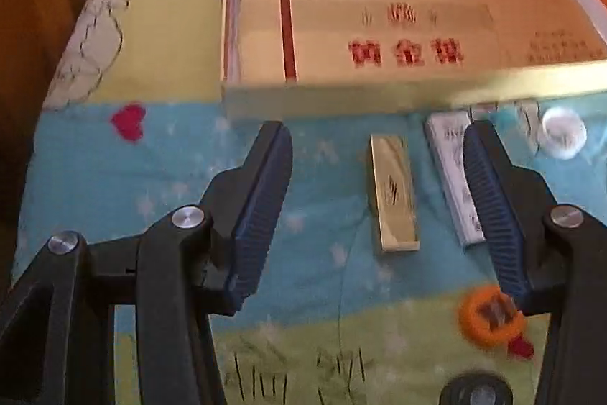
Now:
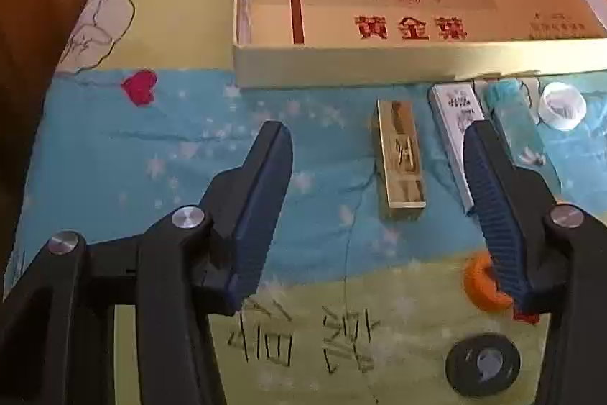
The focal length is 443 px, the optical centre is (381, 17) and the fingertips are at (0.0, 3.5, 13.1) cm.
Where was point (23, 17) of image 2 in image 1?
[6, 47]
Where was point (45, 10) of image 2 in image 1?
[30, 39]
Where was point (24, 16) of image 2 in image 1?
[7, 46]
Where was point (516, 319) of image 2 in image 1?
[510, 354]
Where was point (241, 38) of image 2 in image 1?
[230, 68]
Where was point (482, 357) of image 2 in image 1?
[475, 395]
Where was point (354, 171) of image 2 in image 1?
[347, 209]
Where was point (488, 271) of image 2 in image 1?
[483, 310]
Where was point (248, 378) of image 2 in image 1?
out of view
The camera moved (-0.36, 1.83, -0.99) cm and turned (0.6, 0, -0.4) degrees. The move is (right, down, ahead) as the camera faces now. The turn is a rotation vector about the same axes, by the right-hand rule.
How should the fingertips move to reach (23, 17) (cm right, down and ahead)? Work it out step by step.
Same point in image 1: (6, 47)
Lens distortion: too large to triangulate
Depth ≈ 18.1 cm
Right of the camera ≈ -19.4 cm
Down from the camera ≈ 0.0 cm
Offset = (right, down, depth) - fingertips = (-19.4, 0.0, 18.1) - (0.0, 3.5, 13.1) = (-19.4, -3.5, 5.0) cm
Is that point where the fingertips would close? no
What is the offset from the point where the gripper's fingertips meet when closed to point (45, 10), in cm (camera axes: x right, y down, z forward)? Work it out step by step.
Same point in image 1: (30, 39)
Lens distortion: too large to triangulate
Depth ≈ 20.5 cm
Right of the camera ≈ -19.7 cm
Down from the camera ≈ -0.4 cm
Offset = (right, down, depth) - fingertips = (-19.7, -0.4, 20.5) - (0.0, 3.5, 13.1) = (-19.7, -3.9, 7.4) cm
Is that point where the fingertips would close? no
